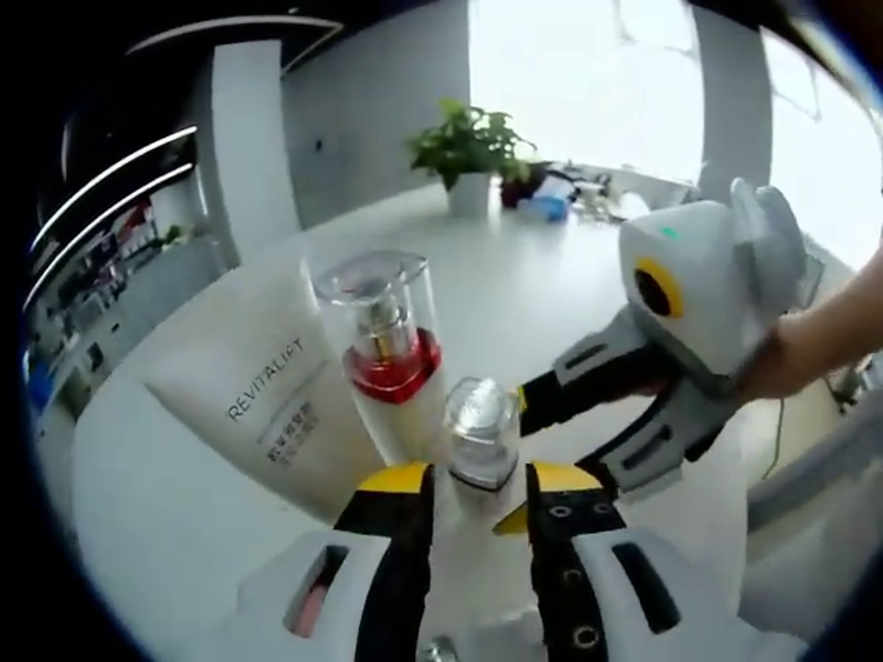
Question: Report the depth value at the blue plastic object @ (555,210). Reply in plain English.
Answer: Roughly 712 millimeters.

